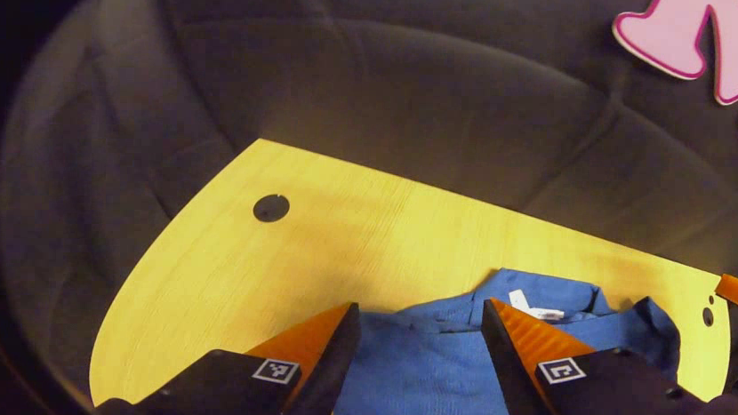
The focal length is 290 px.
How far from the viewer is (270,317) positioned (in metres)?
0.298

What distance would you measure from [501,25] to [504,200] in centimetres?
27.6

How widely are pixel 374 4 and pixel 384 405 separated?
1.532 ft

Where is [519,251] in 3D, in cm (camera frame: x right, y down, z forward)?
(20.7, 7.0, 35.1)

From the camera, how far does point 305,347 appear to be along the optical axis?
10.3cm

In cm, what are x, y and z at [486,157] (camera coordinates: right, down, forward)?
(14.8, -7.3, 33.4)

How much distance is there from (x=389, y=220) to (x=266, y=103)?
11.38 inches

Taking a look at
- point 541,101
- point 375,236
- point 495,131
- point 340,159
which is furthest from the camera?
point 340,159

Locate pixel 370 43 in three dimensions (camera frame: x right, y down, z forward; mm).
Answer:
(-7, -206, 268)

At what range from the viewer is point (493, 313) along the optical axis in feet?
0.413

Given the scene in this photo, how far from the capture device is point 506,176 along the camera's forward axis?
0.344 m

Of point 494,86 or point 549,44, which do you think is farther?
point 494,86

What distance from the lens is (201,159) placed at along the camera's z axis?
59.7 cm

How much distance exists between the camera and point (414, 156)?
388 millimetres

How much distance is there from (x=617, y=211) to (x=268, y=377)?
447 mm

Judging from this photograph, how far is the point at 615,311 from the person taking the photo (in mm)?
259

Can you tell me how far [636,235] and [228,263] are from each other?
0.619 meters

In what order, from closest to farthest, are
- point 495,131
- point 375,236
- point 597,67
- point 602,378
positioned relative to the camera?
point 602,378
point 597,67
point 495,131
point 375,236

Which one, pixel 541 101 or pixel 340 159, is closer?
pixel 541 101

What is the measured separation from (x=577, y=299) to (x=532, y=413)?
31.8 cm

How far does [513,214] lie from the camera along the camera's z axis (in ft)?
1.279

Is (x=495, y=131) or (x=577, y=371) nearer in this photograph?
(x=577, y=371)

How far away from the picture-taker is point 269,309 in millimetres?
305
